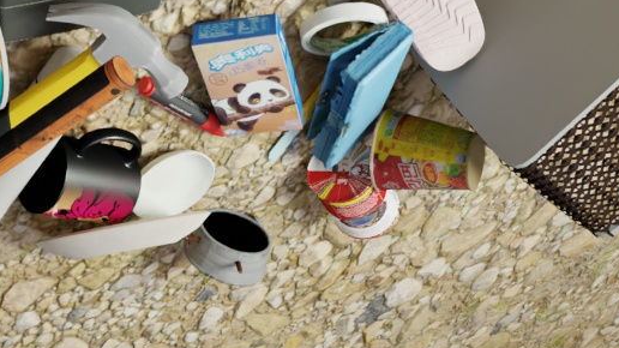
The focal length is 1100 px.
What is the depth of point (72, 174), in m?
1.06
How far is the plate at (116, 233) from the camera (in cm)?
117.6
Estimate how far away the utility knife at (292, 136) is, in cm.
126.2
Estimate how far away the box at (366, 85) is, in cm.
121.5
